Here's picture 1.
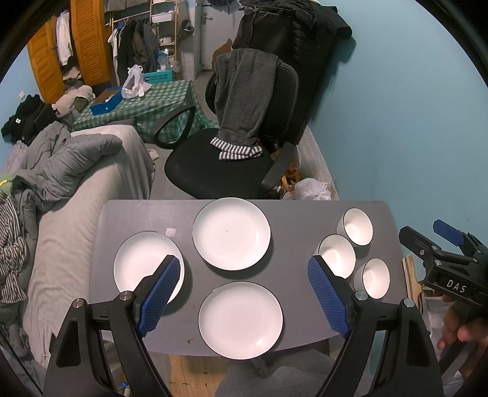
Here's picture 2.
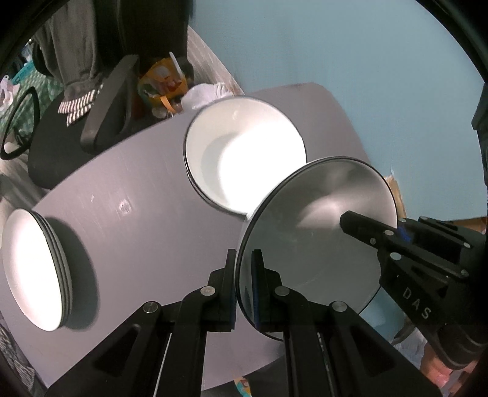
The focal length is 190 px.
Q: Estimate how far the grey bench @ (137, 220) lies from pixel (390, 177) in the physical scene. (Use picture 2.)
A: Roughly 14.9 inches in a straight line.
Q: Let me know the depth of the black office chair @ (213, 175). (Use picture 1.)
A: It's about 30.7 inches away.
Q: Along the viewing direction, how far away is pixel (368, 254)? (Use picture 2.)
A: I'd estimate 4.6 inches.
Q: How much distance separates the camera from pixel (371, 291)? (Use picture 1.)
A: Maybe 14.3 inches.
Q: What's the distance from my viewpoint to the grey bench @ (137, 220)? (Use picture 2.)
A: Maybe 7.5 inches.
